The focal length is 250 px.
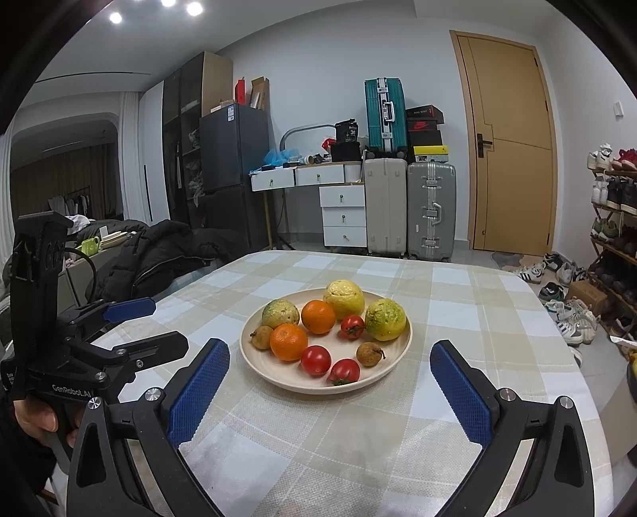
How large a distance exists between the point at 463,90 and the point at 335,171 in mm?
1419

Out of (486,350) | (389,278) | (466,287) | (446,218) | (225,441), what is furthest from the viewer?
(446,218)

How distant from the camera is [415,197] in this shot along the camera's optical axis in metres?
1.54

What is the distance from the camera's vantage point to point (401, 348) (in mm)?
247

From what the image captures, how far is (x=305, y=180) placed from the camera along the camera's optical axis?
176.2cm

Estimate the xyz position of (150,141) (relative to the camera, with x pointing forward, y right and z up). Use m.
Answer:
(2.180, -2.335, 1.742)

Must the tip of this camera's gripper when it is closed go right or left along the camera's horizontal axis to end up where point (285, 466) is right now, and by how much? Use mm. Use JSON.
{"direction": "left", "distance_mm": 34}

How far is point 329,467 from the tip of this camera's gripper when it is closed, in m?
0.10

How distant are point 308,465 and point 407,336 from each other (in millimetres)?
166

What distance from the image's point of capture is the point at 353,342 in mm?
277

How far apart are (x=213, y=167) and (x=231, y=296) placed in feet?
6.93

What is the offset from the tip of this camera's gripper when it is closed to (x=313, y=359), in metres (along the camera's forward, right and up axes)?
(0.091, -0.017, -0.043)

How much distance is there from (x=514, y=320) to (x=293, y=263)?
0.46 metres

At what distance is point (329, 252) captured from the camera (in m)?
2.04

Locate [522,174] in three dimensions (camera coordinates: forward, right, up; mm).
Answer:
(1516, 1696, 886)

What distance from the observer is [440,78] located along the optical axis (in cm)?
144.3

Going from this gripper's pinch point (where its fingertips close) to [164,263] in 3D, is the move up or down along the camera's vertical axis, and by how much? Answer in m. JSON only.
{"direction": "up", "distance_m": 0.075}

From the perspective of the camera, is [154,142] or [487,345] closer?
[487,345]

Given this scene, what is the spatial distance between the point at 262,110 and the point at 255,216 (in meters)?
1.12

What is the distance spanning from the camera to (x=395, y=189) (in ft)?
5.17

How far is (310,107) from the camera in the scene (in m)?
1.93

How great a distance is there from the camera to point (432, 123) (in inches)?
56.10

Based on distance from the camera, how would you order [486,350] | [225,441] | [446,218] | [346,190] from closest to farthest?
[225,441] → [486,350] → [446,218] → [346,190]

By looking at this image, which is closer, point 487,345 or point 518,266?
point 487,345

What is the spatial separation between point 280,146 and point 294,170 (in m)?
0.62

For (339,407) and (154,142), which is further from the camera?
(154,142)

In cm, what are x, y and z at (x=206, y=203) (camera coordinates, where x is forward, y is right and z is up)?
(218.1, -124.8, 72.9)
